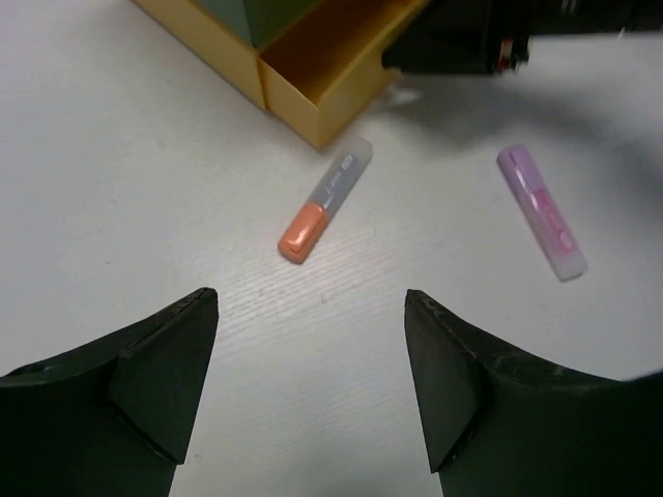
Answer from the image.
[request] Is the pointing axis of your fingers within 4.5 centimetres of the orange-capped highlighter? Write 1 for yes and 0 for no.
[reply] 0
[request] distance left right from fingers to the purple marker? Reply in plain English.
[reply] It's 18.0 centimetres right.
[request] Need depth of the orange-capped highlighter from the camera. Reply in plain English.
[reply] I'd estimate 32.2 centimetres.
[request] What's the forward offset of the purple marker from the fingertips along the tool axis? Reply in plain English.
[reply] 15.0 centimetres ahead.
